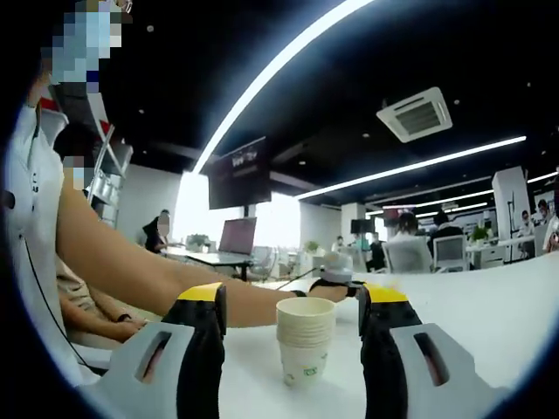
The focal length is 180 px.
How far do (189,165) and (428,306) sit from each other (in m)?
5.13

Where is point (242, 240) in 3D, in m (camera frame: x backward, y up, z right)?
(-1.059, -0.220, -0.280)

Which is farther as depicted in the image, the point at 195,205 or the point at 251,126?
the point at 195,205

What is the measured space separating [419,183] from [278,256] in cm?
451.4

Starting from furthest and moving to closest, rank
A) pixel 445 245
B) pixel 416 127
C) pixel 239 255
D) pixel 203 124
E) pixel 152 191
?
1. pixel 152 191
2. pixel 203 124
3. pixel 416 127
4. pixel 445 245
5. pixel 239 255

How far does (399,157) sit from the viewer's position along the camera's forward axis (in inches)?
130.74

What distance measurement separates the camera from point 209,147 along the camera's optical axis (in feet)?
10.47

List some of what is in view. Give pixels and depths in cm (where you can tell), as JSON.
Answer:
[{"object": "dark hanging screen", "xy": [238, 173], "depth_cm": 110.0}, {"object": "table", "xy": [489, 305]}, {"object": "laptop", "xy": [237, 236], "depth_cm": 110.2}]

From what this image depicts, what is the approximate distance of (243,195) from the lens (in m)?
1.07

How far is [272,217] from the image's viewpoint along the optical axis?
228.25 inches

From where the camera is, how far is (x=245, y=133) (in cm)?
316.0

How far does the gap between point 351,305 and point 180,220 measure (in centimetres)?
489.4

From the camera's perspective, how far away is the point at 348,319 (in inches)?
15.95

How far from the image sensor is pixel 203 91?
6.908 ft

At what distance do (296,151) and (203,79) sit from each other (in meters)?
2.30

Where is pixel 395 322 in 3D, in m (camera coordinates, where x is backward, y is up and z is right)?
(-0.063, -0.056, 0.049)

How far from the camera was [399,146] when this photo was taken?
295.6 centimetres

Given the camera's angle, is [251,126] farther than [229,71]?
Yes
